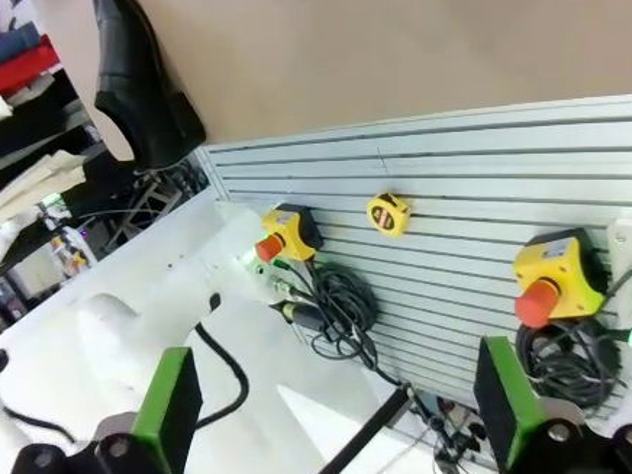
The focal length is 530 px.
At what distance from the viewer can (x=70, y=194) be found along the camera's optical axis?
2.779m

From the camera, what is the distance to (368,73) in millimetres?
415

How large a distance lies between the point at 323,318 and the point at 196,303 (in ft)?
0.817

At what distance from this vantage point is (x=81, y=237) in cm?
291.4

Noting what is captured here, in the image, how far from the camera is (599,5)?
0.250 meters

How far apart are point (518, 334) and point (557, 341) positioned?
60 millimetres

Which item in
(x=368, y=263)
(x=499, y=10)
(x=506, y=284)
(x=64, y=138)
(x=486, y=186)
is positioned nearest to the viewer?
(x=499, y=10)

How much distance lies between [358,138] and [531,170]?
0.810 ft

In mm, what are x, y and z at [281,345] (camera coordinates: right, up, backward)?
(-95, -301, -1436)

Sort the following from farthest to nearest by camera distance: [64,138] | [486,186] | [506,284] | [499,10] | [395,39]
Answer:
[64,138], [506,284], [486,186], [395,39], [499,10]

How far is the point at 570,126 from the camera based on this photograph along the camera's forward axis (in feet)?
1.491

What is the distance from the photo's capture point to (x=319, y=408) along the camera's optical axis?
1.192m

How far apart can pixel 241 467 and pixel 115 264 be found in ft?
3.245

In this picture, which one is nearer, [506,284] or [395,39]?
[395,39]

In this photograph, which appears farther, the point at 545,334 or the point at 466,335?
the point at 466,335

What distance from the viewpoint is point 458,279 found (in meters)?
0.715

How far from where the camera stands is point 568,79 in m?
0.295

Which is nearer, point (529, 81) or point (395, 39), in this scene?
point (529, 81)

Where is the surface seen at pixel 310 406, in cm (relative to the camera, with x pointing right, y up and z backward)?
(-1.4, -41.1, -123.2)

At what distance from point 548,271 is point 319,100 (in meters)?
0.288

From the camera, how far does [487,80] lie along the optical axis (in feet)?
1.117

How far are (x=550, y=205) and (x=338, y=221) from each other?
0.384 m

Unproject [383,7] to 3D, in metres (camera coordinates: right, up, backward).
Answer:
(0.049, 0.169, -0.362)
